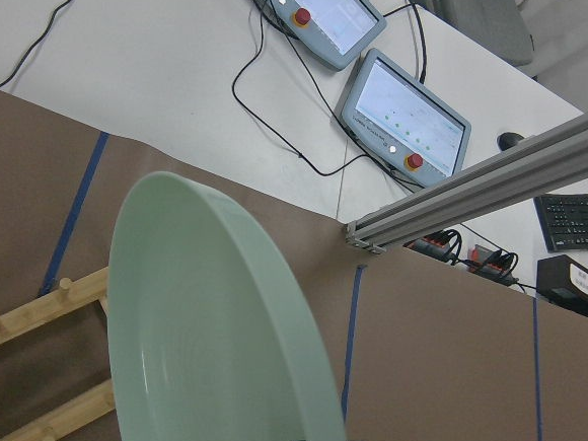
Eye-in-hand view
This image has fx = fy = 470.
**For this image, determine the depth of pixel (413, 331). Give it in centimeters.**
73.0 centimeters

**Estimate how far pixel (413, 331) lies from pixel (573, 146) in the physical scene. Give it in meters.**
0.404 meters

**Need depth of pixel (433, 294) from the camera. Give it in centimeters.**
76.8 centimeters

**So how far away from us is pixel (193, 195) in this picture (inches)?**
8.2 inches

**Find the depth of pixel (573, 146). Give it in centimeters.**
40.7 centimeters

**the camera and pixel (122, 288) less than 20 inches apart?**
yes

